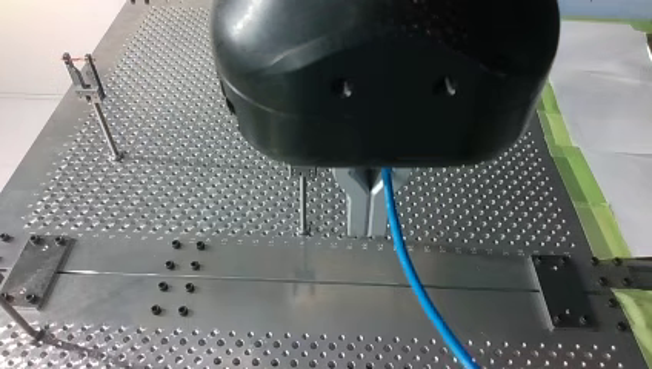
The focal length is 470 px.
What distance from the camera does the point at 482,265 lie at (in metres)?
0.586

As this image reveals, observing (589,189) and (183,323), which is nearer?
(183,323)

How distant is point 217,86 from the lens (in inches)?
31.99

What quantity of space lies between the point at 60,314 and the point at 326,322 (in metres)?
0.297

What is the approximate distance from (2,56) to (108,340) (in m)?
1.645

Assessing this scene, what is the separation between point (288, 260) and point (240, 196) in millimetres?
128

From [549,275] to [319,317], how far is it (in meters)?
0.289

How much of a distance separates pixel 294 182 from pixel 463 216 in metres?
0.241

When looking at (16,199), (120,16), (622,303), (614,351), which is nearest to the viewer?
(614,351)

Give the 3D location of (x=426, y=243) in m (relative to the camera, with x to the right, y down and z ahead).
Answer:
(0.124, 0.058, 0.606)

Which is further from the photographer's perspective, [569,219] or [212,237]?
[569,219]

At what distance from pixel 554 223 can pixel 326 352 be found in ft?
1.180

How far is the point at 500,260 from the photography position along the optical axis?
23.28 inches

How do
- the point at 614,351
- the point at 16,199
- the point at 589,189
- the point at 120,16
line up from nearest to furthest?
the point at 614,351, the point at 16,199, the point at 589,189, the point at 120,16

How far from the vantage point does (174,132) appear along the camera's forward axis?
2.395 feet

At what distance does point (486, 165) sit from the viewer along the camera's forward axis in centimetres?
70.5

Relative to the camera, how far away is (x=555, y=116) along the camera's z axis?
80.0 cm

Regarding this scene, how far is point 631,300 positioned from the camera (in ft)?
1.841

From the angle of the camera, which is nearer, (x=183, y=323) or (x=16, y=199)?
(x=183, y=323)

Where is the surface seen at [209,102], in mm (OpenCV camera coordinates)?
(-203, -162, 784)

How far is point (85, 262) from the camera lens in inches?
22.39

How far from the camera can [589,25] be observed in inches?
40.07

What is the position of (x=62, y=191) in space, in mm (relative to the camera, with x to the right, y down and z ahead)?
(-368, -10, 642)
